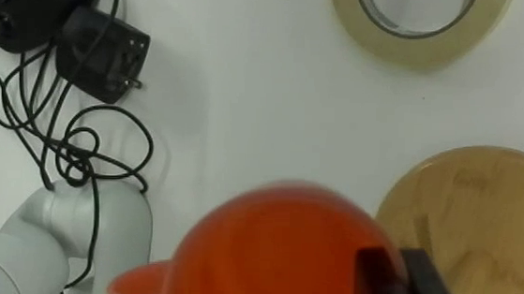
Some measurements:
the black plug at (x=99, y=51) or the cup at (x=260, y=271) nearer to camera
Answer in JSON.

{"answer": "cup"}

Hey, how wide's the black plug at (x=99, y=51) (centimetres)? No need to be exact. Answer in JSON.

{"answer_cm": 7}

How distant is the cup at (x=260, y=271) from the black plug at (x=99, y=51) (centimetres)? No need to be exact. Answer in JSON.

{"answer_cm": 39}

